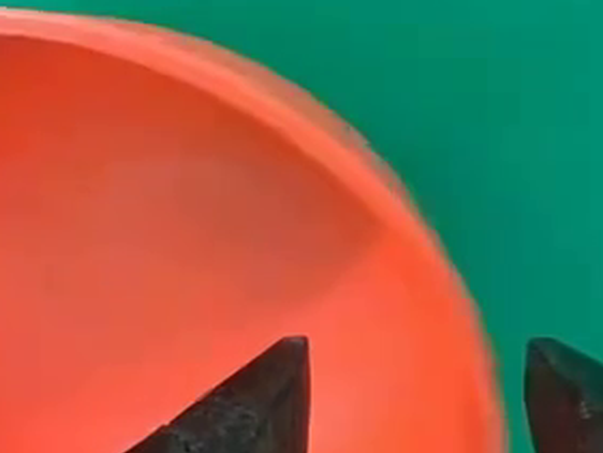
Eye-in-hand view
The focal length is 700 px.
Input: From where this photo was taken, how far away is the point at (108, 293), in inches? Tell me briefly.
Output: Looks like 7.3 inches.
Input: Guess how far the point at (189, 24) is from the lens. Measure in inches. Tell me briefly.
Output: 6.9 inches, roughly.
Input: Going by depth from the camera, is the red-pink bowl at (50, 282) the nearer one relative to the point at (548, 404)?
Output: no
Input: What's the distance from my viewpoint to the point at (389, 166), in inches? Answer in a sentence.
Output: It's 7.1 inches away.
